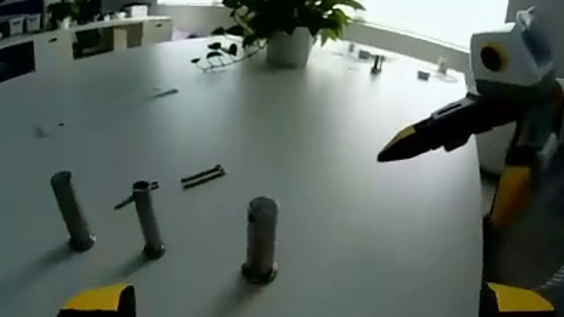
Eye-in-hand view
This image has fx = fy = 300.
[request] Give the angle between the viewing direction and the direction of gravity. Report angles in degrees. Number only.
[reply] 61
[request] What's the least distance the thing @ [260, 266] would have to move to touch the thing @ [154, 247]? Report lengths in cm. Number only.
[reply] 6
